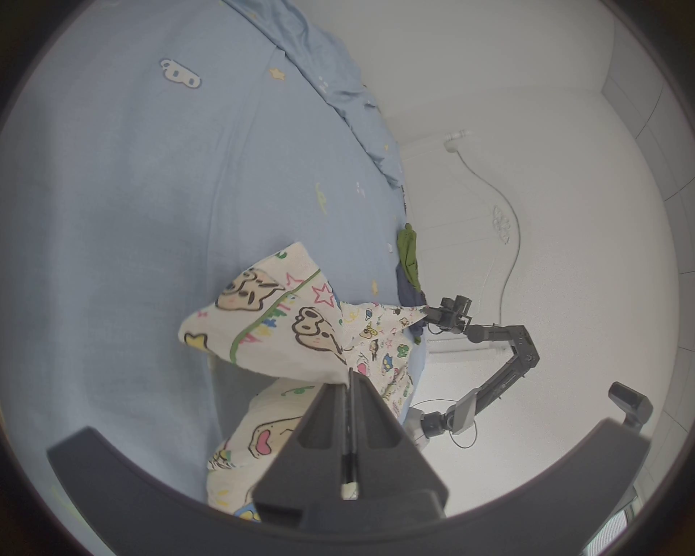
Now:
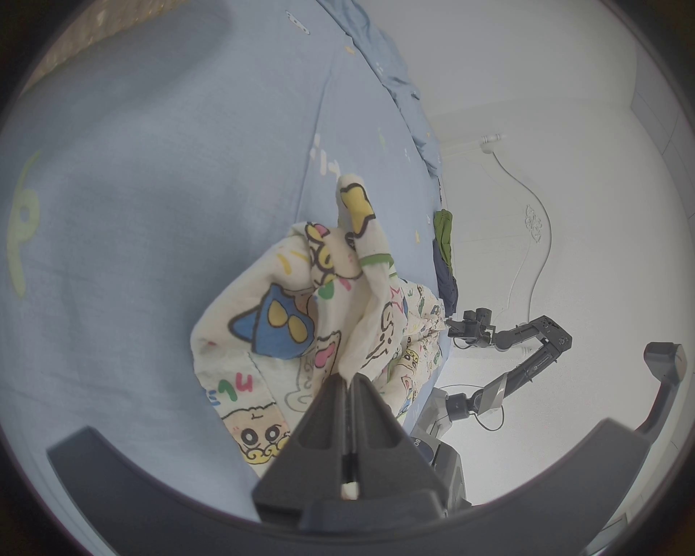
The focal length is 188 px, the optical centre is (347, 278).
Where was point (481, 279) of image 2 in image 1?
[451, 285]
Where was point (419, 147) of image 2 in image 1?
[377, 163]
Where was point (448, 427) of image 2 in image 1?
[426, 444]
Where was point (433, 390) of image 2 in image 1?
[409, 410]
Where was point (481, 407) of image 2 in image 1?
[455, 426]
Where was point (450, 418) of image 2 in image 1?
[426, 436]
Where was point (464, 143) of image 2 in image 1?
[427, 142]
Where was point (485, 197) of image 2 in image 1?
[451, 199]
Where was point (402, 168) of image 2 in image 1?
[352, 214]
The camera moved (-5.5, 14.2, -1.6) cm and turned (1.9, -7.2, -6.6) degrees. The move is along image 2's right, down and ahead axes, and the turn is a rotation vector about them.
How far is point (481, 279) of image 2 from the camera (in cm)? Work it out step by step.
Same point in image 1: (451, 285)
Lens distortion: too large to triangulate
Estimated depth: about 92.3 cm
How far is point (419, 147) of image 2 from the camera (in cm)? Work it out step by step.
Same point in image 1: (377, 163)
Lens distortion: too large to triangulate
Estimated depth: about 66.4 cm
